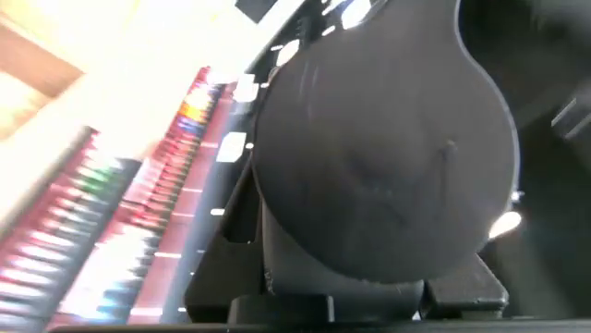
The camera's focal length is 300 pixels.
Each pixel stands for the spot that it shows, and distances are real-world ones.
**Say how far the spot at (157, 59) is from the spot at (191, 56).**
109 mm

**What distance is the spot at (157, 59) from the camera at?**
918 mm

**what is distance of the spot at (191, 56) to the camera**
979 mm

